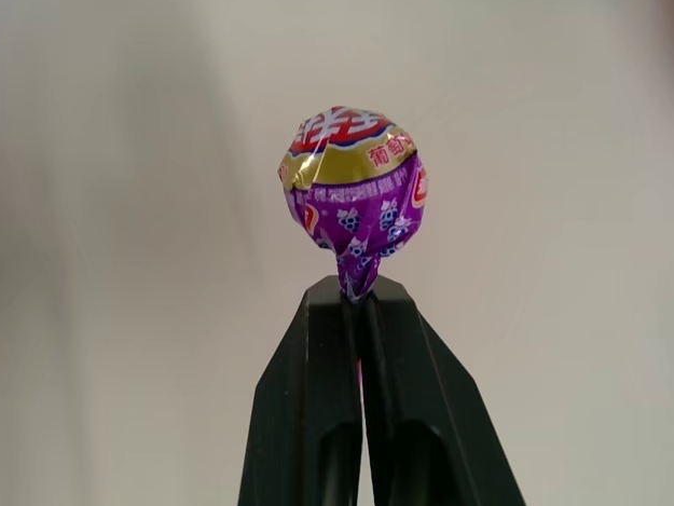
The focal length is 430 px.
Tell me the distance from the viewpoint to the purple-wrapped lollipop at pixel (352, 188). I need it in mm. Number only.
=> 75
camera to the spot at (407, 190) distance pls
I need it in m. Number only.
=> 0.078
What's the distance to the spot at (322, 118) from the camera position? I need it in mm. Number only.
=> 83
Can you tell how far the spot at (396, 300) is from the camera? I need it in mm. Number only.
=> 82
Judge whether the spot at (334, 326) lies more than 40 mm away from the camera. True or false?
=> True.
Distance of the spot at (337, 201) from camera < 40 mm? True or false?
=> False.
